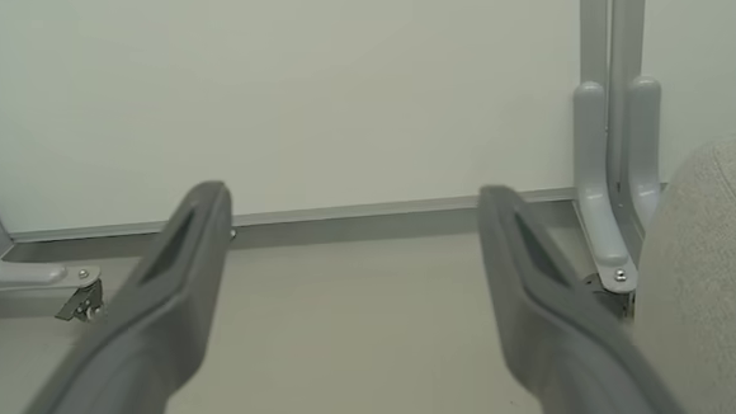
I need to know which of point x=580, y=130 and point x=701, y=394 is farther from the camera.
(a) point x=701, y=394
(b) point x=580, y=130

(b) point x=580, y=130

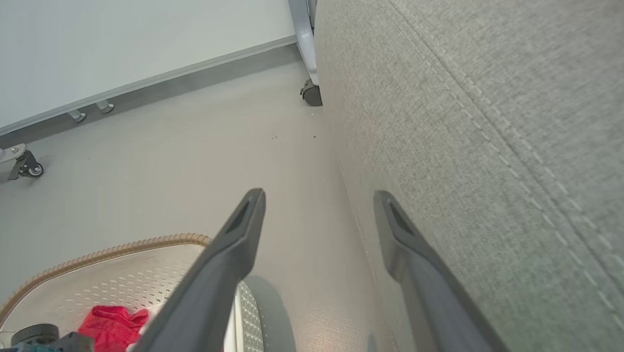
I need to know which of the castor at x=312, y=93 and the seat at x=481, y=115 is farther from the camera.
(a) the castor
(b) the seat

(a) the castor

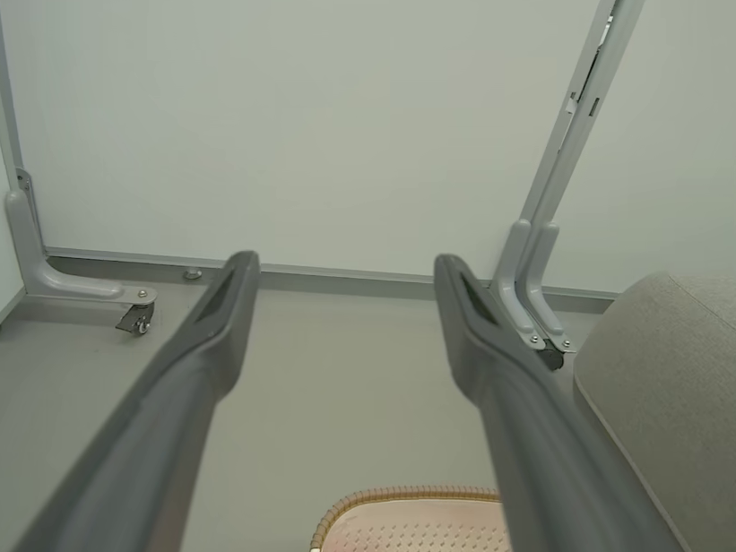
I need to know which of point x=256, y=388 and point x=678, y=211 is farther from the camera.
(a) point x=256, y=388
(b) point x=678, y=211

(b) point x=678, y=211

